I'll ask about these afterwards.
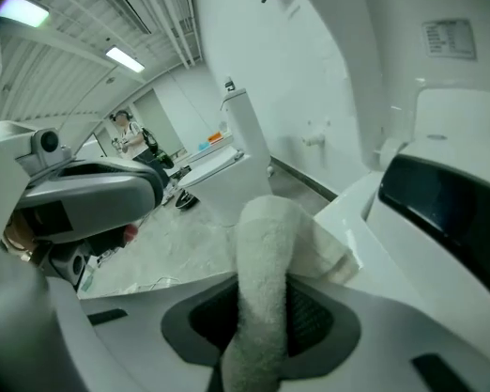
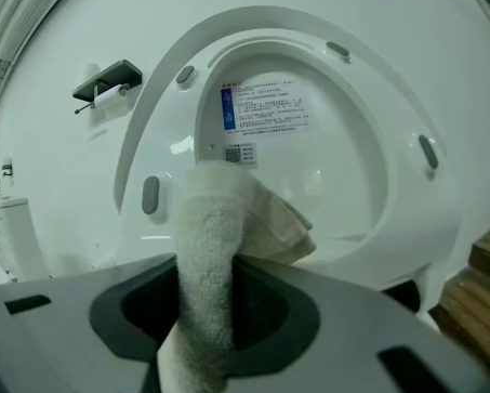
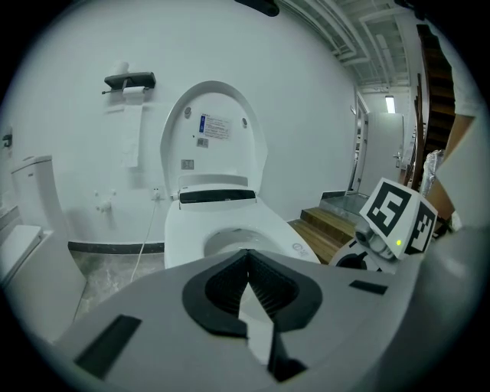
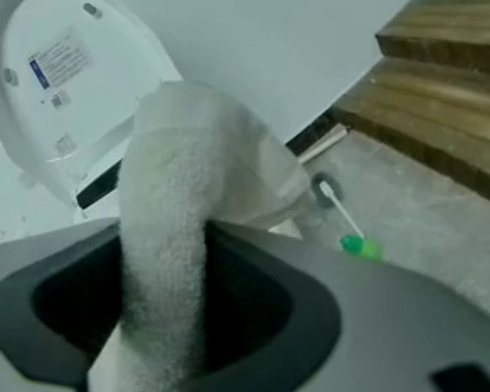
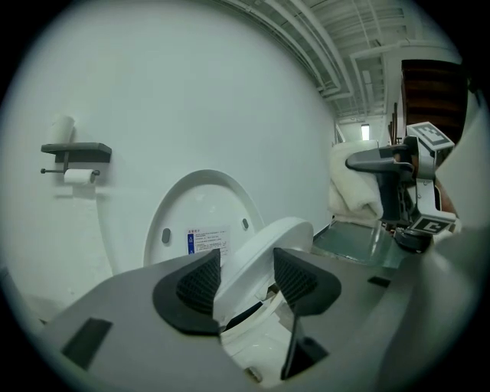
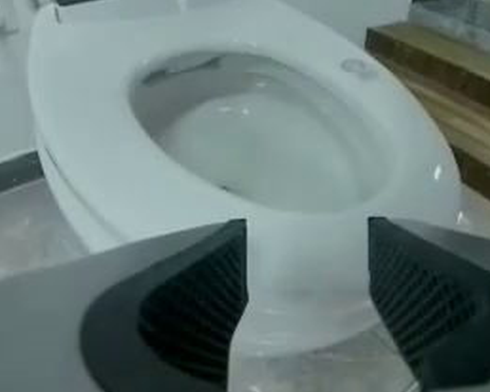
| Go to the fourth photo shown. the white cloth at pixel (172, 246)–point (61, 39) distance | 0.61 m. |
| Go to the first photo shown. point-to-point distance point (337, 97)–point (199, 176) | 0.70 m. |
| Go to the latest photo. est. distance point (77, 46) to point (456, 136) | 0.92 m. |
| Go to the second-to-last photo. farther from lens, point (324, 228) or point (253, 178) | Point (324, 228). |
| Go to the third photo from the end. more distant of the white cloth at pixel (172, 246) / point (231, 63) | Point (231, 63). |
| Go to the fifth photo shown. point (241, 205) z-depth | 0.42 m. |
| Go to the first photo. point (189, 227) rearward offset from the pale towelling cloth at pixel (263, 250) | 1.12 m. |
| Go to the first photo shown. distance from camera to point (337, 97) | 0.37 m. |
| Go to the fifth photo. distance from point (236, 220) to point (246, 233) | 0.06 m. |
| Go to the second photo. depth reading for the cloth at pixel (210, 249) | 0.09 m. |
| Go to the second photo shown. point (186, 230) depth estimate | 0.09 m. |
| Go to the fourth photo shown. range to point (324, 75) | 0.91 m. |
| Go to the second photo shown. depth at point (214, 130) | 0.23 m. |
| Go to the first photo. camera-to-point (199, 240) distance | 1.00 m. |
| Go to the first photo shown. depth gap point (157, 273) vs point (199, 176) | 0.15 m. |
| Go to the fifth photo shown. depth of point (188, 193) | 0.31 m. |
